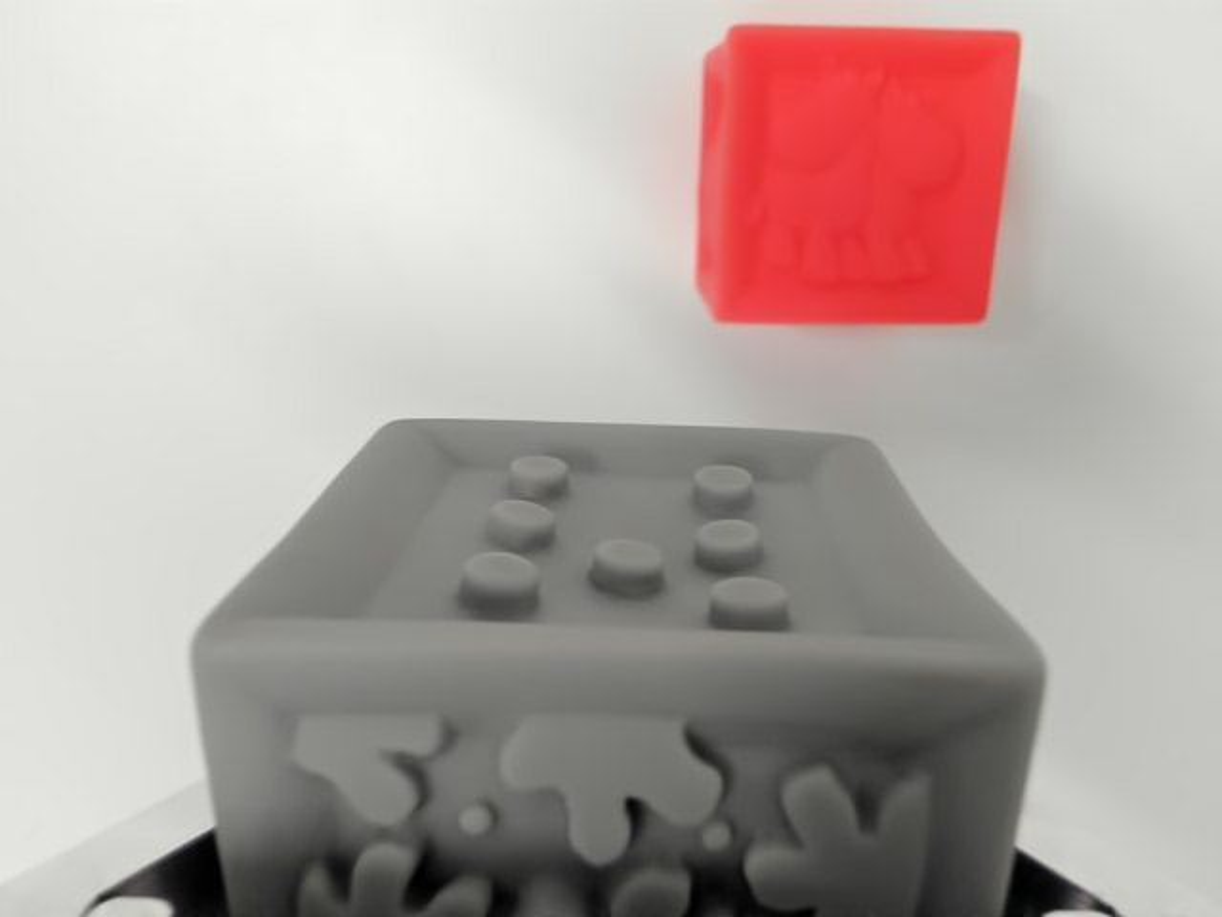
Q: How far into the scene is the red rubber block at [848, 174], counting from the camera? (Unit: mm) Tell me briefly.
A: Depth: 185 millimetres.
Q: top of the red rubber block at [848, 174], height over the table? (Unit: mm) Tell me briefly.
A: Its top is 52 millimetres up.
